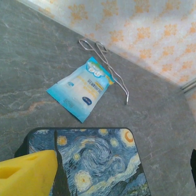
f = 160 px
gap fingertips the tin lid near (x=90, y=163) - 135 millimetres.
